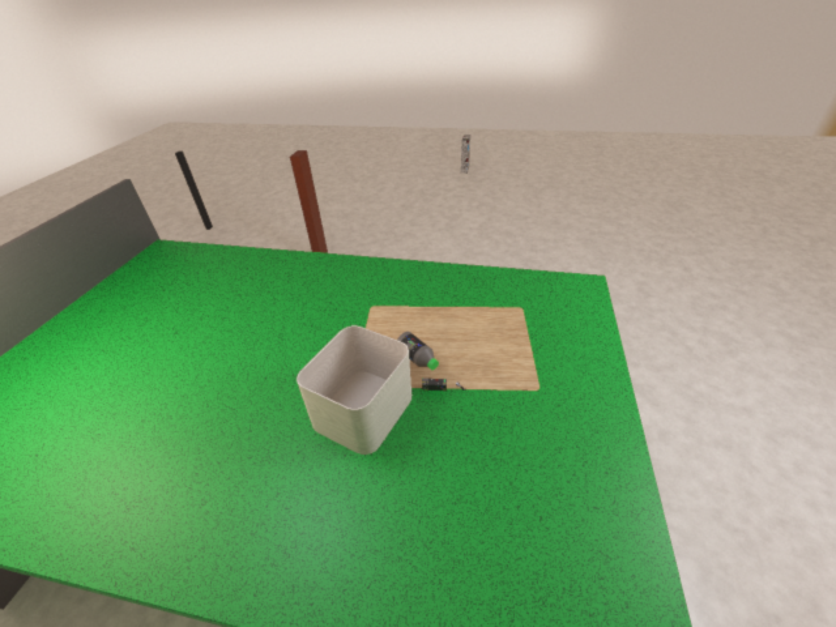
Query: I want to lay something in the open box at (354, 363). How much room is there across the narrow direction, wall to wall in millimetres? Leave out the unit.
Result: 183
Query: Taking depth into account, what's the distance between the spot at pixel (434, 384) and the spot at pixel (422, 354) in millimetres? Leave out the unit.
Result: 89
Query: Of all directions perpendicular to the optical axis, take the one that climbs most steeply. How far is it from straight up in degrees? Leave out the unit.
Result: 40
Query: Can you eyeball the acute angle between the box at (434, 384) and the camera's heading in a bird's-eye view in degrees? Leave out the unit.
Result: 83
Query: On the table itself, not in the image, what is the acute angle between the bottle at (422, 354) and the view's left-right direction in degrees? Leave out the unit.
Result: 50
